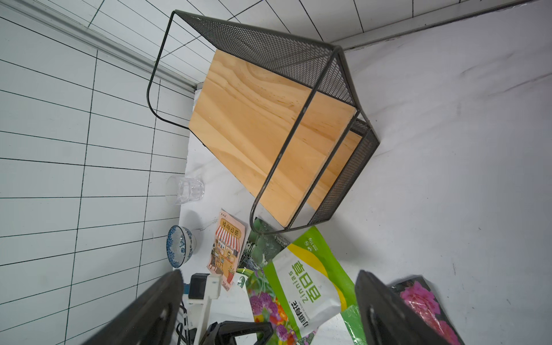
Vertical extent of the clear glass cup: 6.6 centimetres
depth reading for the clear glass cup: 57.2 centimetres
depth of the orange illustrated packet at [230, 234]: 51.9 centimetres
